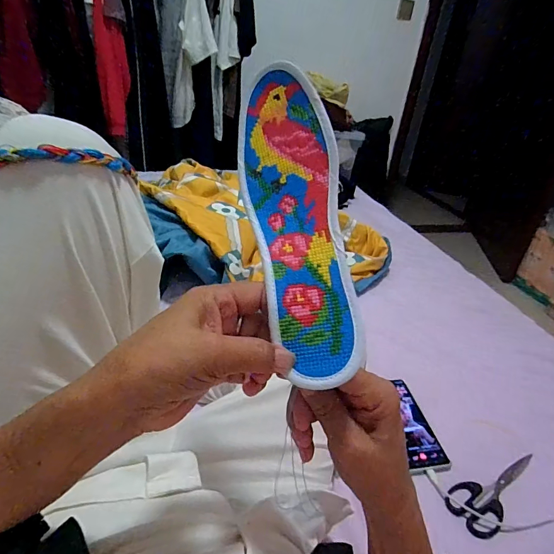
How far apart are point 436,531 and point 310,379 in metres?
0.41

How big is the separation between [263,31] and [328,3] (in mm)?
394

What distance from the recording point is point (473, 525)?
48.1 centimetres

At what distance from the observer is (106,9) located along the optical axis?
55.06 inches

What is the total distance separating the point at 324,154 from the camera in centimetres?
27.4

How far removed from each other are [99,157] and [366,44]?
239.5 cm

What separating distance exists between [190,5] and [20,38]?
0.69m

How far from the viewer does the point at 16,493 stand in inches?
7.77

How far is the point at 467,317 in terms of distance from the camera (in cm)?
88.5

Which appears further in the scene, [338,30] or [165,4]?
[338,30]

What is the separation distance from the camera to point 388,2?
2068mm

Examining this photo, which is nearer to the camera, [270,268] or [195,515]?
[270,268]

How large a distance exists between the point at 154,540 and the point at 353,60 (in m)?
2.58

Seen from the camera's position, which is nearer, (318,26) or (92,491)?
(92,491)

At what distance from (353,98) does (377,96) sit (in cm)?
15.8

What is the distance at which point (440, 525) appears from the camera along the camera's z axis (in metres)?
0.49

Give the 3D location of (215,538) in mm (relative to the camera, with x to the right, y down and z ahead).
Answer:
(-46, 193, 274)

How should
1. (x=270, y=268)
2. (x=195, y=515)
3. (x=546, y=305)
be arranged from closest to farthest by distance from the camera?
(x=270, y=268)
(x=195, y=515)
(x=546, y=305)

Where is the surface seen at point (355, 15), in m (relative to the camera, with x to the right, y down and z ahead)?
(0.447, -1.494, 2.143)

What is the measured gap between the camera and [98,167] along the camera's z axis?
1.016ft

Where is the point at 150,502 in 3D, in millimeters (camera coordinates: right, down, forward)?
(-102, 182, 300)

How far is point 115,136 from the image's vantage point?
1591 millimetres

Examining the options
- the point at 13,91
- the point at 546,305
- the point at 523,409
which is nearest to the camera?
the point at 523,409
